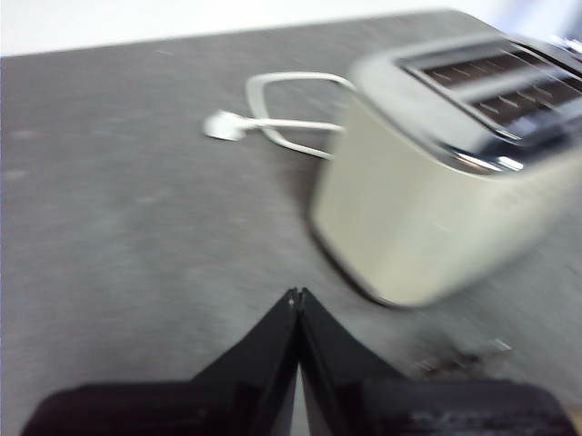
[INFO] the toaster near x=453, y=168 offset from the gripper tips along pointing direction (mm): 140
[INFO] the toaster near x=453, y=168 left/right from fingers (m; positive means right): 0.093
